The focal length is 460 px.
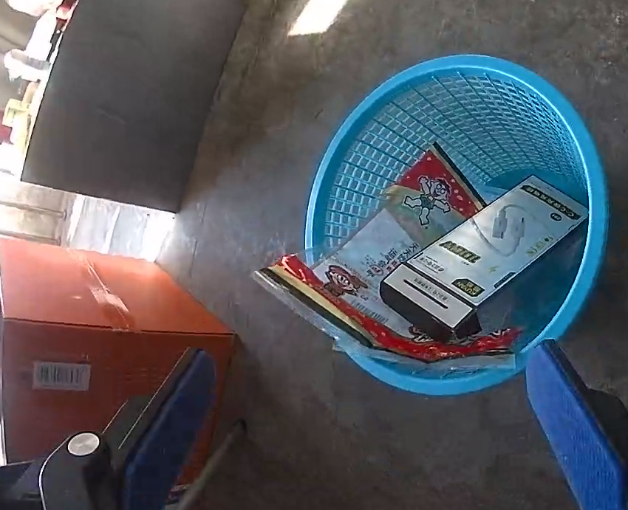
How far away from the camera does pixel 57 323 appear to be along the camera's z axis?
612 millimetres

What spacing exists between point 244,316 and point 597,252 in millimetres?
672

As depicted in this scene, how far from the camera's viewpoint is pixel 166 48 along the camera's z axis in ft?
2.980

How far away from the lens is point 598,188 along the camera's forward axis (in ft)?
0.717

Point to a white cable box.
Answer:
[482,255]

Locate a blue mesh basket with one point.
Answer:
(593, 218)

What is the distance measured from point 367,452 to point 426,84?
18.78 inches

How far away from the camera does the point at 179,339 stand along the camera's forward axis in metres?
0.760

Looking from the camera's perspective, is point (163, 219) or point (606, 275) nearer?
point (606, 275)

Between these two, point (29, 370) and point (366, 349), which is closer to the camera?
point (366, 349)

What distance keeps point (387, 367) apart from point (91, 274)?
767mm

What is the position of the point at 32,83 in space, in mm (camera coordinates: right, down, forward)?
(-656, -374, 841)

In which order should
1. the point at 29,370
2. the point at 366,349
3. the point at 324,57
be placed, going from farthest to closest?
the point at 324,57, the point at 29,370, the point at 366,349

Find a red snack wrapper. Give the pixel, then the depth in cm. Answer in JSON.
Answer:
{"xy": [425, 195], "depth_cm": 40.5}

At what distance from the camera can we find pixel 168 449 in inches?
3.39

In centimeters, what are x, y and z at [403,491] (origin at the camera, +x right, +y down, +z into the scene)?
(10.9, 31.3, 53.3)

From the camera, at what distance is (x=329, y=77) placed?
0.733 metres

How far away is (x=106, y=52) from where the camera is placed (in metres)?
0.825

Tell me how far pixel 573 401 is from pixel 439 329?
22.9 cm

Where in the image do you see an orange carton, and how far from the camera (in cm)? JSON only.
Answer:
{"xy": [99, 321], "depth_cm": 68.0}

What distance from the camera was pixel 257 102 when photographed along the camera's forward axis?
88.3 centimetres
